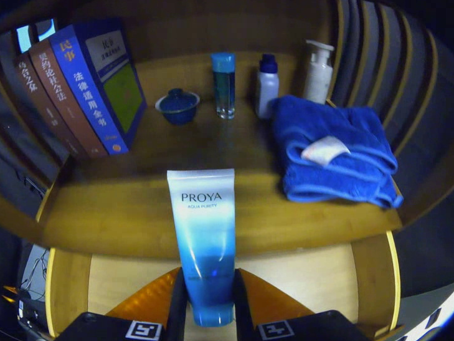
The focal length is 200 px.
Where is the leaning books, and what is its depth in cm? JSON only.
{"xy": [82, 92], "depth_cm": 20.0}
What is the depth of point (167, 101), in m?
0.310
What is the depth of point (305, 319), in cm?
6.0
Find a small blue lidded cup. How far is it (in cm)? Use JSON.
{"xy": [177, 106], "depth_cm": 30.2}
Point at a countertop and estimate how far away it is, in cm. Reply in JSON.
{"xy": [106, 214], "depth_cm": 24.7}
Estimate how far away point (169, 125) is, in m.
0.351
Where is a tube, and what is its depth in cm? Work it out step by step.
Pixel: (205, 239)
Opposite edges: (178, 249), (234, 247)
Apparent size = √((234 - 178)² + (249 - 247)²) = 56 px
Real size ≈ 3.2 cm
Distance = focal length · real size / apparent size = 200 · 3.2 / 56 = 11.4 cm
